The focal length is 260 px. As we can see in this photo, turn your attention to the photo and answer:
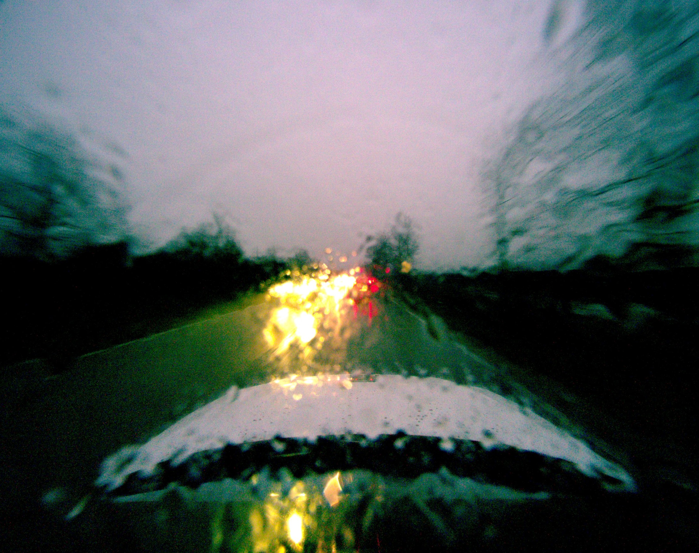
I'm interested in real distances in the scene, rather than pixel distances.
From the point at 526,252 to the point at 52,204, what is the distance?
19.2m

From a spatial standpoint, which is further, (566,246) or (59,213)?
(59,213)

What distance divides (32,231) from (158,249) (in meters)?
5.26

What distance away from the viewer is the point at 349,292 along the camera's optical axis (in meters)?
19.3

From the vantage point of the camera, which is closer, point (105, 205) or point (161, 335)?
point (161, 335)

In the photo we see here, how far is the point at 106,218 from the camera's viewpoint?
443 inches

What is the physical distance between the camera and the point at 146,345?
616 cm

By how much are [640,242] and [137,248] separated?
70.2 ft

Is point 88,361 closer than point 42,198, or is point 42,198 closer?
point 88,361

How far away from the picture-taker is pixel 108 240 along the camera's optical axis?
11.9m

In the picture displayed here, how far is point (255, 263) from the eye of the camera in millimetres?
29265

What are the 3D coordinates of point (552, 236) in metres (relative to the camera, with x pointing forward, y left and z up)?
(10.26, -7.76, 1.50)

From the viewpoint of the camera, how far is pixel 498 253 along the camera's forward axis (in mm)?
12057

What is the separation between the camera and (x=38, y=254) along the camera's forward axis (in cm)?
894

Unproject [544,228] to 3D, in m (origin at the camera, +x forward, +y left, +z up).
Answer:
(11.19, -8.12, 1.95)

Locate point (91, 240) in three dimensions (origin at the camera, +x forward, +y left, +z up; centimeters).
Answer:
(1134, 1141, 145)

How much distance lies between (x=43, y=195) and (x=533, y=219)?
713 inches

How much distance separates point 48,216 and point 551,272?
18.4 m

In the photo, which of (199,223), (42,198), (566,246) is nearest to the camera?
(566,246)

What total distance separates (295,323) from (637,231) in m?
9.01

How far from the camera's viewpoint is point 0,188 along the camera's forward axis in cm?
813

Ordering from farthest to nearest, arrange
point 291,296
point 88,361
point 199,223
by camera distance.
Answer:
point 199,223
point 291,296
point 88,361

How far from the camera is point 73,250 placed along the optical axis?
10491 millimetres
